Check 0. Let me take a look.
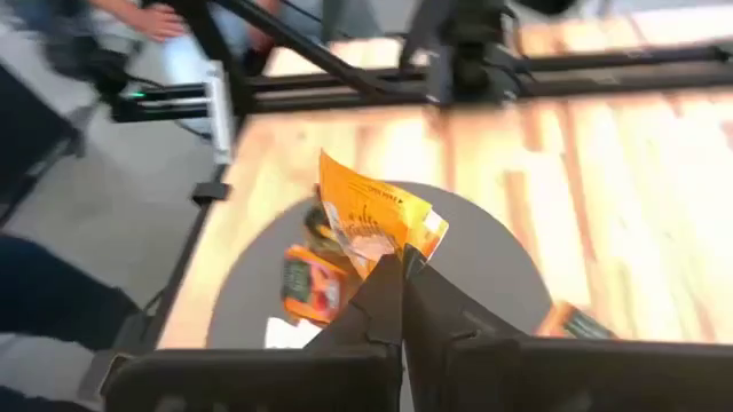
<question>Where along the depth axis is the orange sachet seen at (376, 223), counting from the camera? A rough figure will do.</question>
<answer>12 cm</answer>
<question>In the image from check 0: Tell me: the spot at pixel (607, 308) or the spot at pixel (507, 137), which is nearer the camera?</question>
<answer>The spot at pixel (607, 308)</answer>
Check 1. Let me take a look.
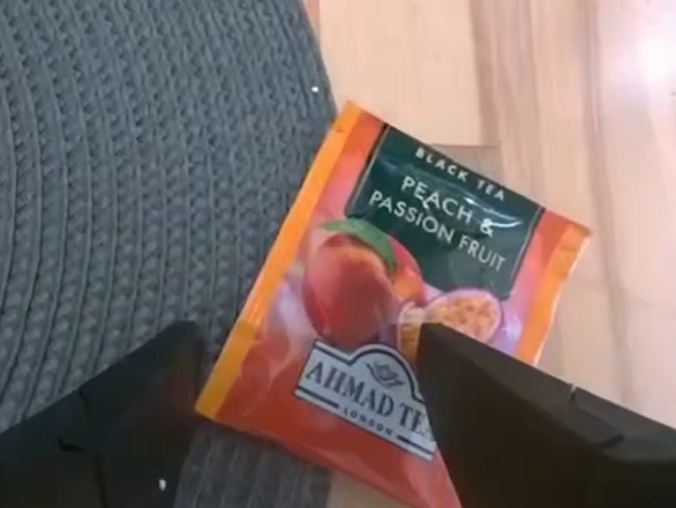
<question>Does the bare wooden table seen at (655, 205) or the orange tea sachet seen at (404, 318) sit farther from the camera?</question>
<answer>The bare wooden table</answer>
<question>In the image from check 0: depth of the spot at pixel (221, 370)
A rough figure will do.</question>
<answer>3 cm</answer>
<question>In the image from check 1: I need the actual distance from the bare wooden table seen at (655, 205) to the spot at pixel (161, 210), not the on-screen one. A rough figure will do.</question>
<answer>12 cm</answer>
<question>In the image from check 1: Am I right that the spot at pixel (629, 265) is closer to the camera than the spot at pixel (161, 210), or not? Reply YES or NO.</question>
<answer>NO</answer>
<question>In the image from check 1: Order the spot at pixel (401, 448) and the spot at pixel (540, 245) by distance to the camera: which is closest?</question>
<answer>The spot at pixel (401, 448)</answer>
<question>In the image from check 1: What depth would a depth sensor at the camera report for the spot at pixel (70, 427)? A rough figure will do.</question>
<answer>6 cm</answer>
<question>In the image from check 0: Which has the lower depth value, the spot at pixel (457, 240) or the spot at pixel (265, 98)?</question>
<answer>The spot at pixel (457, 240)</answer>
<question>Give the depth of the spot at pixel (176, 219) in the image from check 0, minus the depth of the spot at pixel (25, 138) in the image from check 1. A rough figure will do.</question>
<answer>152 cm</answer>
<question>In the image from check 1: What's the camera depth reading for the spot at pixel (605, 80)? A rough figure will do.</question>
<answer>15 cm</answer>
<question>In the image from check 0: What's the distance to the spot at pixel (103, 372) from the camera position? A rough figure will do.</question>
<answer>36 cm</answer>
